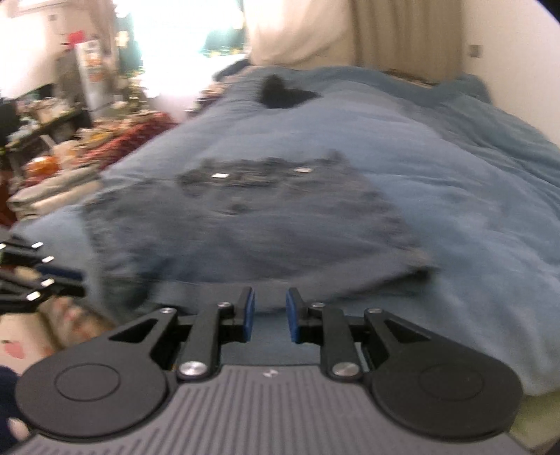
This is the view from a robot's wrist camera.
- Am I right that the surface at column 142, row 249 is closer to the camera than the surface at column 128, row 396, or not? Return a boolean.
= false
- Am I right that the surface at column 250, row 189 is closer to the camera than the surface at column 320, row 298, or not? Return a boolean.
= false
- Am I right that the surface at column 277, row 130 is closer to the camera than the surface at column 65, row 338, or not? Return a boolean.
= false
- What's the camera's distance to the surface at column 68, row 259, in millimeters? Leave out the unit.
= 301
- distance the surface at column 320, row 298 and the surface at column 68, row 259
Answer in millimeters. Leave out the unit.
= 350
